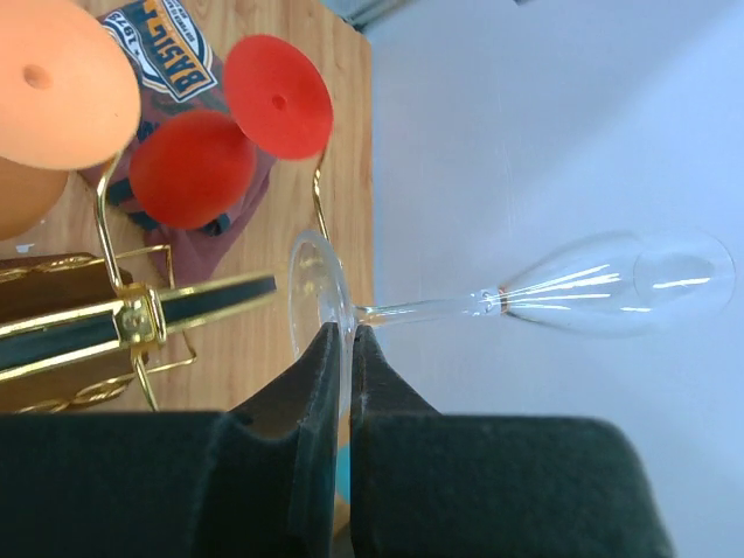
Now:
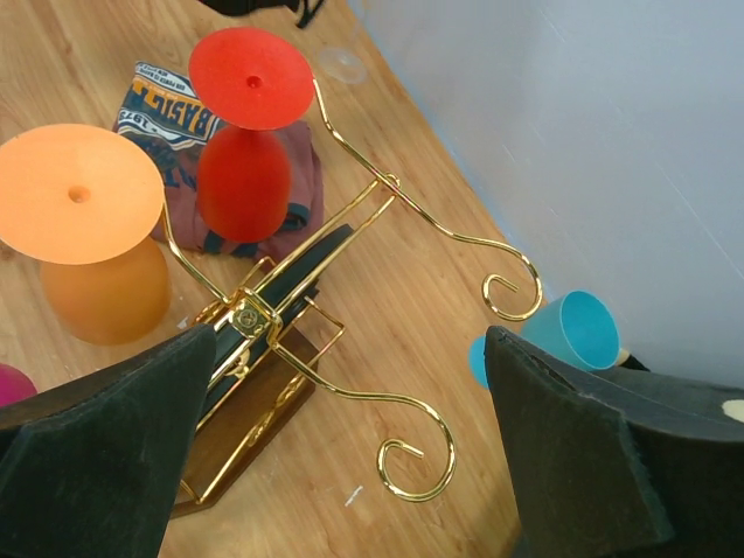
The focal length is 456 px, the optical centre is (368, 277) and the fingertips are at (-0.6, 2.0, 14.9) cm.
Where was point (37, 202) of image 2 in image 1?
out of view
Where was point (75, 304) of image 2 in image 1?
out of view
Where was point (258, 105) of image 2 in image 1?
[270, 124]
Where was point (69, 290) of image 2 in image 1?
out of view
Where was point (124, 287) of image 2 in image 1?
out of view
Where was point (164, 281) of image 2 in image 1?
[45, 208]
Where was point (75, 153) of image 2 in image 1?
[66, 39]
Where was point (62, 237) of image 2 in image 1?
out of view
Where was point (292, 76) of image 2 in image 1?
[314, 123]
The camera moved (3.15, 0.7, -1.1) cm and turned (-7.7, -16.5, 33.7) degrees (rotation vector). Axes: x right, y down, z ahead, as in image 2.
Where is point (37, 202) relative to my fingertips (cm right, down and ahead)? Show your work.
Same point in image 1: out of view, so can't triangulate
Depth by eye ≈ 20.6 cm
Right of the camera = (x - centre x) · depth / focal length = (37 - 368) · 20.6 / 456 = -15.0 cm
Down from the camera = (y - centre y) · depth / focal length = (202 - 277) · 20.6 / 456 = -3.4 cm
From the fingertips = (right, down, depth) - fingertips = (-15.0, -3.4, 20.6) - (-0.6, 2.0, 14.9) = (-14.4, -5.4, 5.7) cm
Is that point where the fingertips would close? no
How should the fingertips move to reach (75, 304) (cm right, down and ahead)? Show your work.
Same point in image 1: out of view, so can't triangulate
Depth by eye ≈ 27.9 cm
Right of the camera ≈ -18.1 cm
Down from the camera ≈ 1.7 cm
From the fingertips = (right, down, depth) - fingertips = (-18.1, 1.7, 27.9) - (-0.6, 2.0, 14.9) = (-17.5, -0.3, 13.0) cm
Is that point where the fingertips would close? no
